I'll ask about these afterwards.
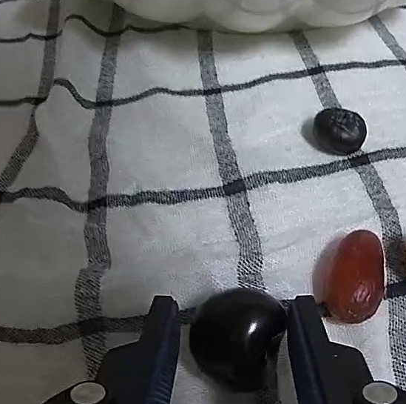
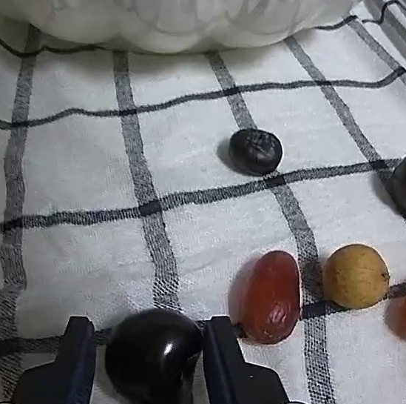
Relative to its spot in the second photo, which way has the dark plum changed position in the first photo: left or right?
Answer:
Right
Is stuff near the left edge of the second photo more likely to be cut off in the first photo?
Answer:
No
